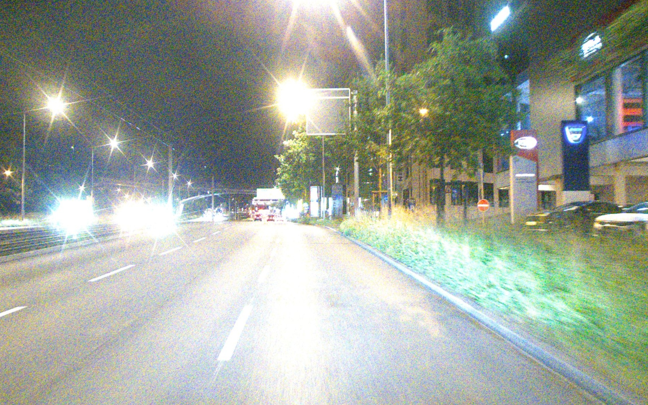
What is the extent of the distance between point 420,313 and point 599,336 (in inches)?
120

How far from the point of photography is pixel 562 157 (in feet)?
86.7

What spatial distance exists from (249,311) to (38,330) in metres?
2.75

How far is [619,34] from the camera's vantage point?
21.6 ft

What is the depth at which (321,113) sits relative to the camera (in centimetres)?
3285

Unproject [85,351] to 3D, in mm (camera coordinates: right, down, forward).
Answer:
(-2451, 1458, 6197)

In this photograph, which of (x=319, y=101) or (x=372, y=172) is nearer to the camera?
(x=372, y=172)

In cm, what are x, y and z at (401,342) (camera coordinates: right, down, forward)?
(87, 151, 682)

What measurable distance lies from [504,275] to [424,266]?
408 cm

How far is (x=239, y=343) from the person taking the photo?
21.9ft

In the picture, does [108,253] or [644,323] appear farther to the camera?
[108,253]

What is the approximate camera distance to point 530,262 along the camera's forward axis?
846 centimetres

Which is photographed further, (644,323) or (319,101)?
(319,101)

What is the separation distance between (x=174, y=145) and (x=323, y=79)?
93.4 feet

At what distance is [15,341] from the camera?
21.4 feet

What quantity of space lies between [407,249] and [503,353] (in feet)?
26.9

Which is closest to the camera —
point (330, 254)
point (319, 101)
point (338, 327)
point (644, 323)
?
point (644, 323)

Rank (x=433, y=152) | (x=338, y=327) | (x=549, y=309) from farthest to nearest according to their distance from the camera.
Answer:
(x=433, y=152) → (x=338, y=327) → (x=549, y=309)

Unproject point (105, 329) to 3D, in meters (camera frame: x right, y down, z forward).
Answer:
(-2.66, 1.47, 7.34)

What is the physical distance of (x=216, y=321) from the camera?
311 inches

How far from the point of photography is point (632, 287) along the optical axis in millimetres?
6389

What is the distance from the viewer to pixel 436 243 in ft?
43.2

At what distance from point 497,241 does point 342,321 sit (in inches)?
164
